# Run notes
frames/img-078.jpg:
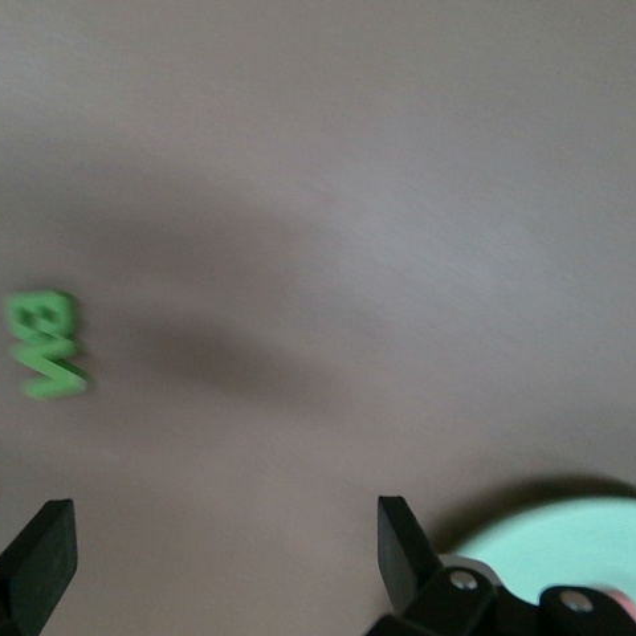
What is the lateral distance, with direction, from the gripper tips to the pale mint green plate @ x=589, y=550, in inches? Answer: Something like 7.4 inches to the right.
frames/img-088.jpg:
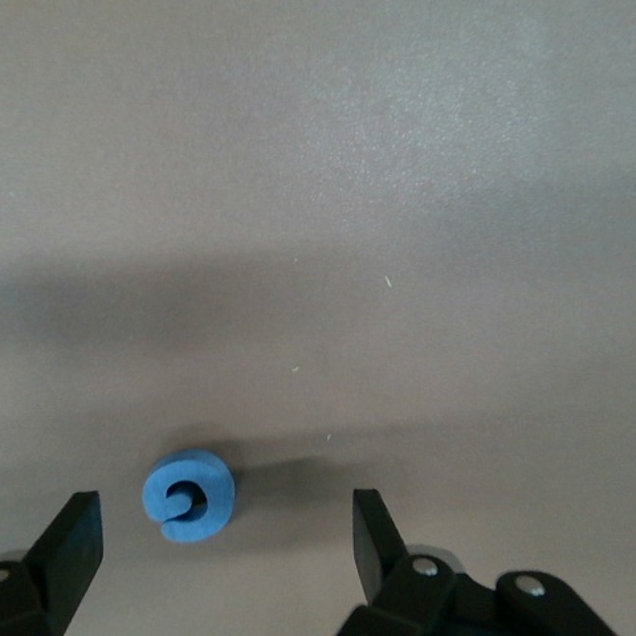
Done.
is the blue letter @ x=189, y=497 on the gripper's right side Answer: no
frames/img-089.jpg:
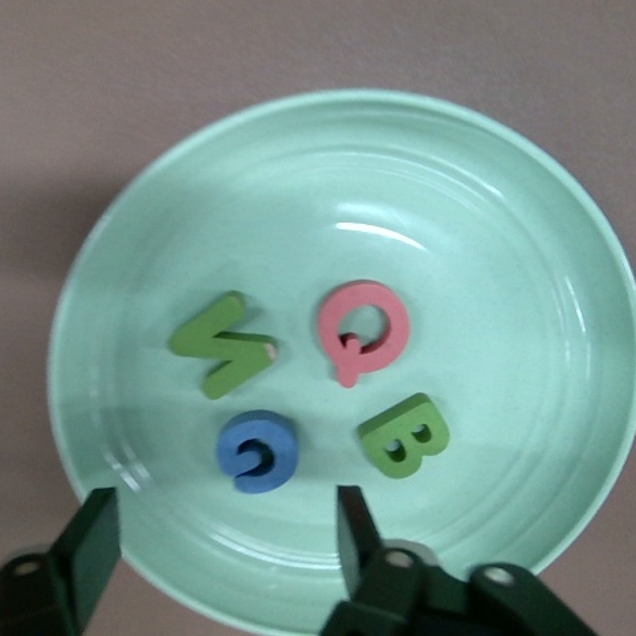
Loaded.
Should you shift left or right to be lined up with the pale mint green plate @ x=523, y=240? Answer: Right, that's it.
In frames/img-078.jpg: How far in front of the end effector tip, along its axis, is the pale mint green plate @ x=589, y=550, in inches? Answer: Roughly 3.9 inches ahead of the tips.
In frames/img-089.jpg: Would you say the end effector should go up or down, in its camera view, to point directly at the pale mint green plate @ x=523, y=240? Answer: Looks like up.
